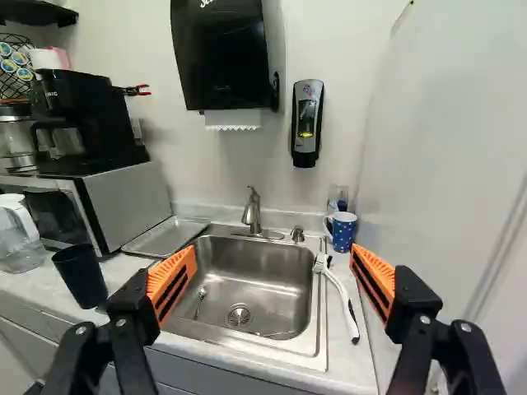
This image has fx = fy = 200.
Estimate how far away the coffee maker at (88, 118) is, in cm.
68.0
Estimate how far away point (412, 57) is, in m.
0.35
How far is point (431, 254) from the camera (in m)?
0.24
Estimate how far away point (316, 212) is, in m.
0.91
